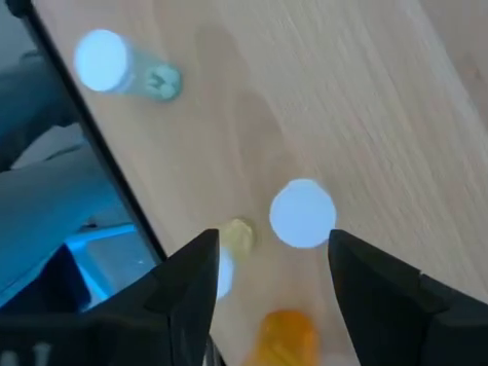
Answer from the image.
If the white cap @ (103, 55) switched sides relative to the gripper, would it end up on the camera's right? yes
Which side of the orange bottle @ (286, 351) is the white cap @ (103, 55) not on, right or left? right
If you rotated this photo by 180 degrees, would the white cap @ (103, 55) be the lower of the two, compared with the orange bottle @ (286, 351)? yes
